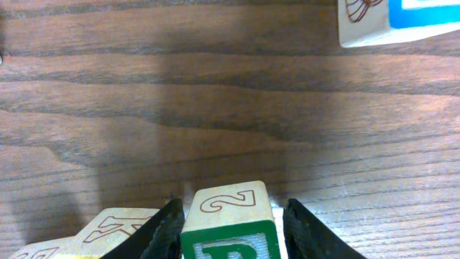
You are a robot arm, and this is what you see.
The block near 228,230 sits two centimetres from the gripper's fingertips.
